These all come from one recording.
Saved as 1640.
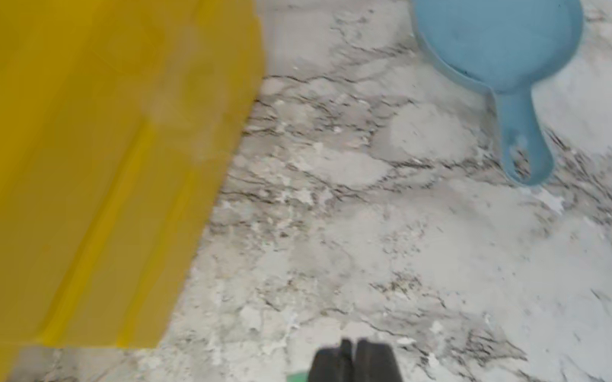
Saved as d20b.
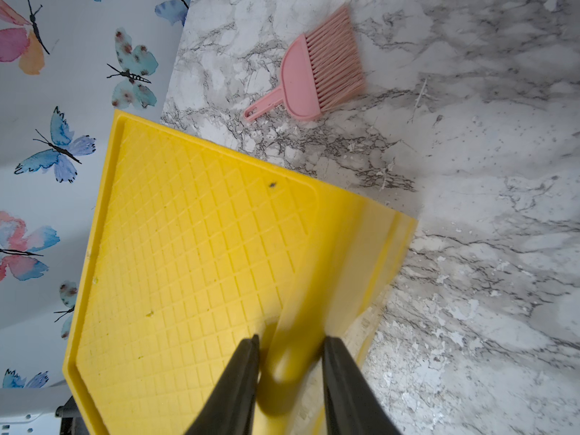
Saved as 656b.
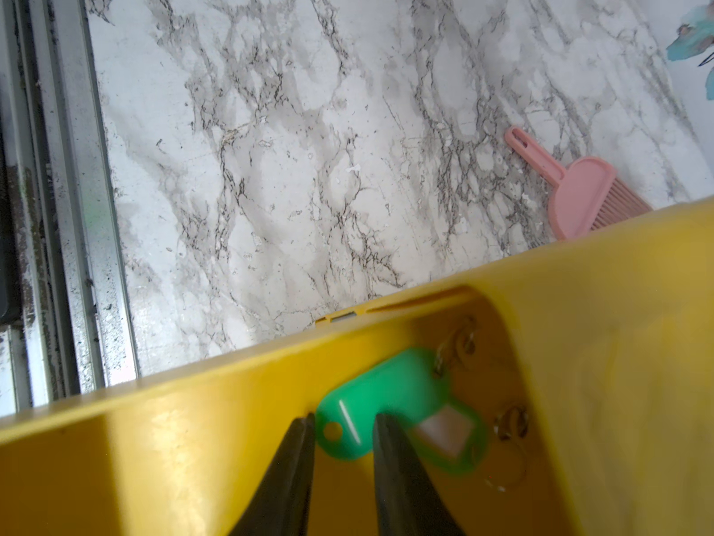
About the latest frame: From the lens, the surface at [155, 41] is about 25.9 centimetres away.
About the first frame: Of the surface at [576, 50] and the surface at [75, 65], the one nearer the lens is the surface at [75, 65].
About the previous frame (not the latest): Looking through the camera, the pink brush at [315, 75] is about 33.3 centimetres away.
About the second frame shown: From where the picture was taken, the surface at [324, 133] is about 33.1 centimetres away.
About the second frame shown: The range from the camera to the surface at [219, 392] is 6.9 centimetres.
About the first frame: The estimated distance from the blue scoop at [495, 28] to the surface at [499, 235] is 16.1 centimetres.
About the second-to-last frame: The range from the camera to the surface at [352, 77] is 30.6 centimetres.
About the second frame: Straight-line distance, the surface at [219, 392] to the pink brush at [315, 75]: 35.4 centimetres.
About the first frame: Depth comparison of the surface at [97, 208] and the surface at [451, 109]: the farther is the surface at [451, 109].
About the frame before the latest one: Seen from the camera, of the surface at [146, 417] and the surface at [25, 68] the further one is the surface at [25, 68].
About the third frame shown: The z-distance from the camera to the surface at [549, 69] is 38.6 centimetres.
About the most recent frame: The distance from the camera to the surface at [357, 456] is 8.7 centimetres.
